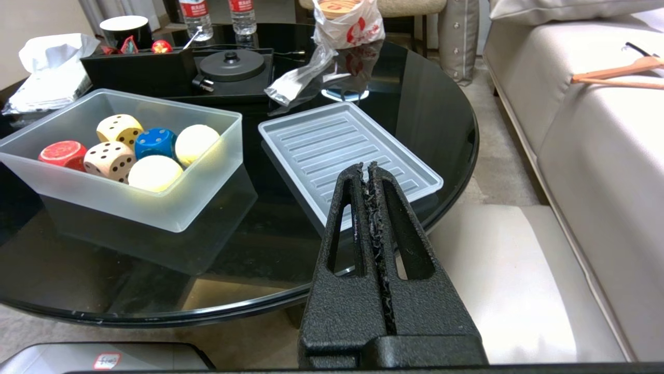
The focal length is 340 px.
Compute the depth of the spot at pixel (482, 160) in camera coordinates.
1236 mm
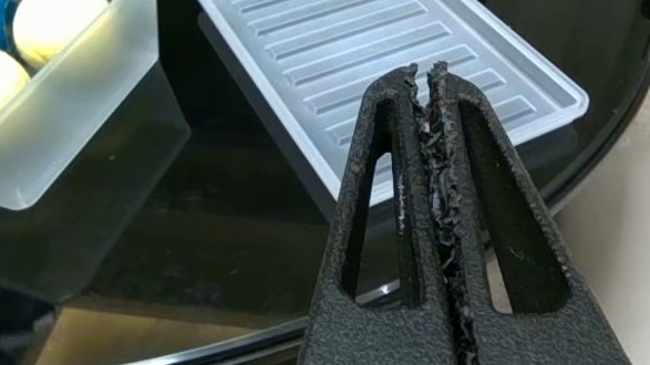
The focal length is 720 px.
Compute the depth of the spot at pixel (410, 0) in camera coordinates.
558 mm
